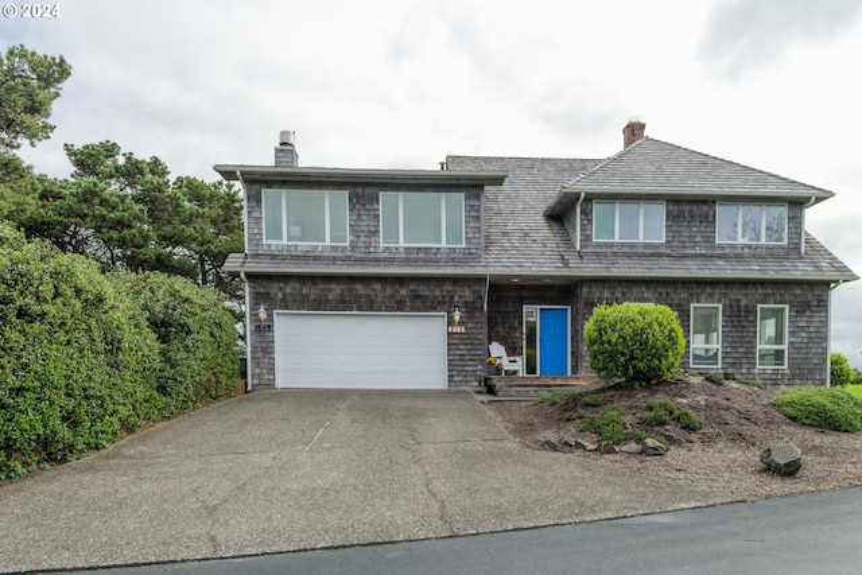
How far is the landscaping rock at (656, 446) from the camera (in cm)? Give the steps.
Edges: (641, 448), (667, 448)
Actual size ≈ 34.6 cm
Size in the image = 667 − 641 = 26 px
Focal length ≈ 410 px
Depth = focal length × actual size / size in the image = 410 × 34.6 / 26 = 545.6 cm
